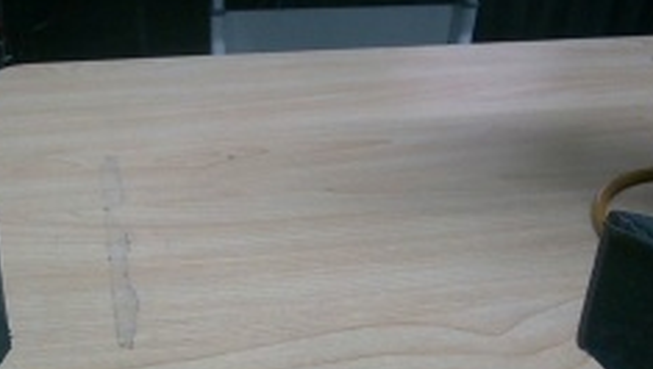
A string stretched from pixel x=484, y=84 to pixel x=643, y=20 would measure 215.4 cm.
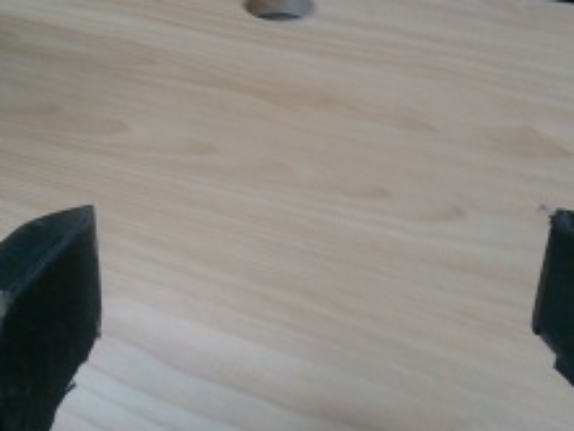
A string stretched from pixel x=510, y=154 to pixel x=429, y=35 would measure 12.5 cm.
